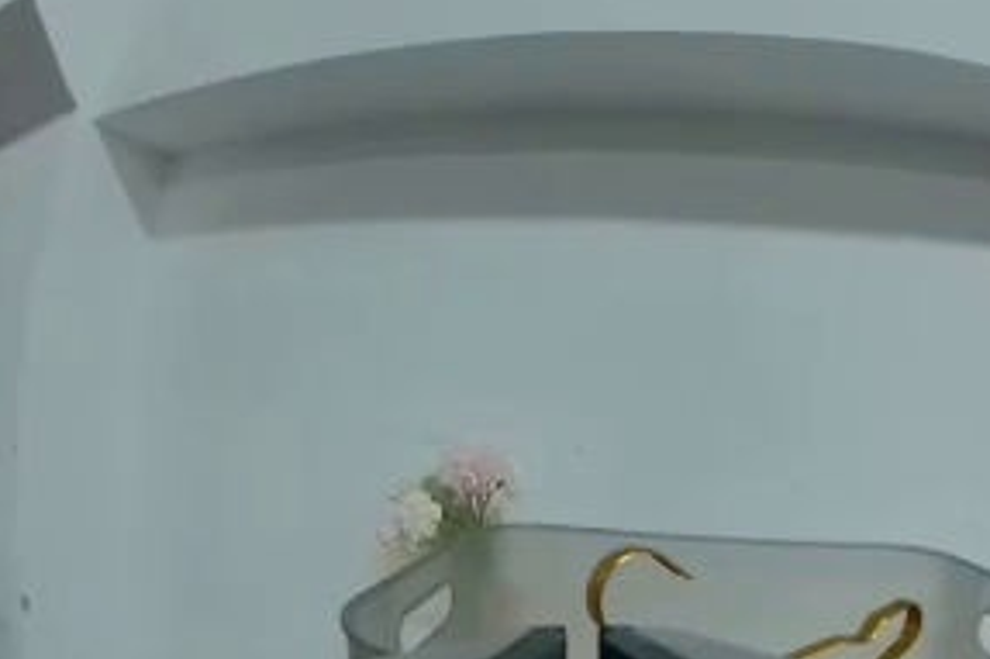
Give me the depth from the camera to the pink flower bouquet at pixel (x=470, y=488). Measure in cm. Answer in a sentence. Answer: The pink flower bouquet at pixel (x=470, y=488) appears at a camera distance of 49.7cm.
